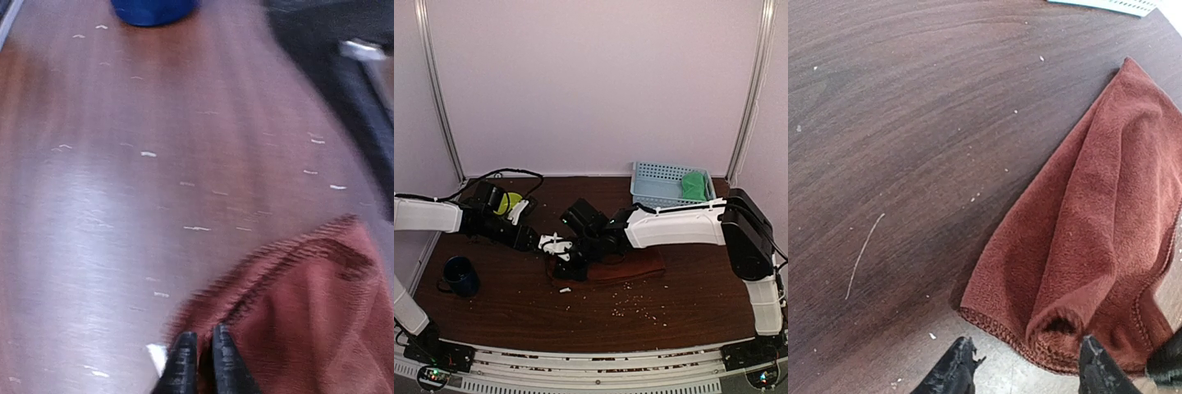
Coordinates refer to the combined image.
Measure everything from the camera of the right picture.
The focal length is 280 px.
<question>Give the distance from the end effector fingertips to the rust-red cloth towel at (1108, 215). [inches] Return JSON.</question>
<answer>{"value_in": 4.9}</answer>
